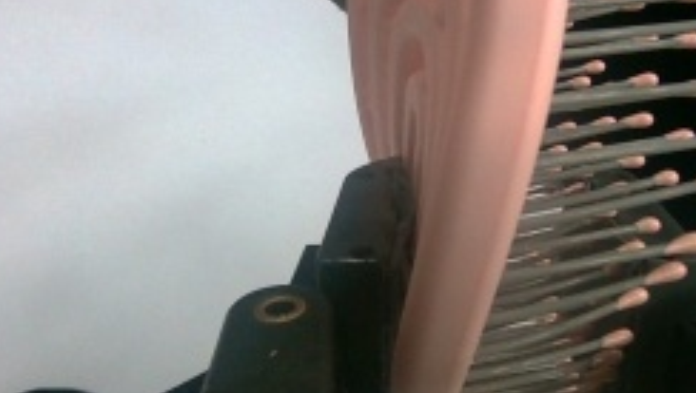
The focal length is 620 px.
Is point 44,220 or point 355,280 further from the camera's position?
point 44,220

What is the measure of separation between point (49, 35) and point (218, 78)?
90 millimetres

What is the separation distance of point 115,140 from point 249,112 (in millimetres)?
79

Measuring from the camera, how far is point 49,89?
0.336 m

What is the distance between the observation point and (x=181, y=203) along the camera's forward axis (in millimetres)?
321

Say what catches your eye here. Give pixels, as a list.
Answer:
- brush [466,135]

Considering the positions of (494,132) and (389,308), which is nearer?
(494,132)

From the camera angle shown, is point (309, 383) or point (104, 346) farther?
point (104, 346)

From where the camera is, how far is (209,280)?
11.81 inches

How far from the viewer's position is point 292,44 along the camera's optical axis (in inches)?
17.11

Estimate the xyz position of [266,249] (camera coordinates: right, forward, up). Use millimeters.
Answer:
(-40, 322, -27)

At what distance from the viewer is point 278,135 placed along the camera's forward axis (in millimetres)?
374

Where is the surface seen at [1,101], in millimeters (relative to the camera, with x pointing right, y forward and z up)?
(-166, 322, 46)

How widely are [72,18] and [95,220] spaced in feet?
0.464

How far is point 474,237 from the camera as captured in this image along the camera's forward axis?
0.196 feet

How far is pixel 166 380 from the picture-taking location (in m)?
0.265

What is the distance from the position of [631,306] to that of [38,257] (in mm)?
263

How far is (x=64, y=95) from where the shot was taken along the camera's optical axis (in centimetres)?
33.7
